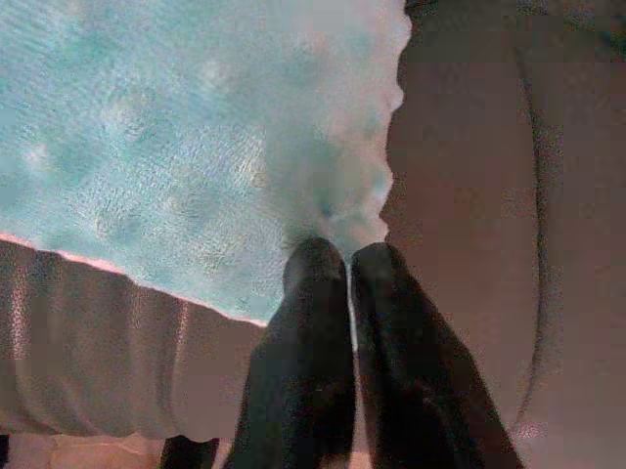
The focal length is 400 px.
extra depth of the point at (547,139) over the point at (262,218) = 8.1 cm
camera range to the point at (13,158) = 8.4 cm
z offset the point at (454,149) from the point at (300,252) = 7.6 cm
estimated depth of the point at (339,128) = 10.0 cm
